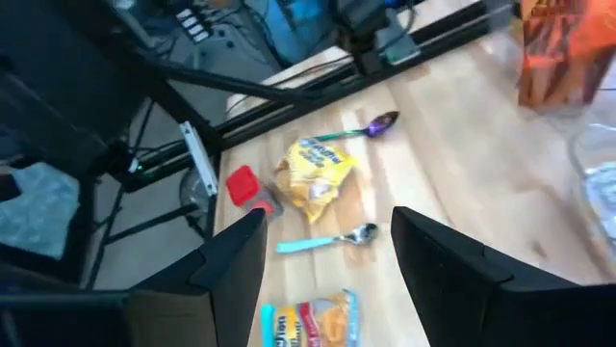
offset from gripper axis to the spoon at column 362, row 235 = 3 in right; 7 in down
left/right shift for the red lid at column 243, row 182 = 4 in left
Wrist camera up/down from the tool axis toward the beef ramen packet at column 318, row 323 = Down
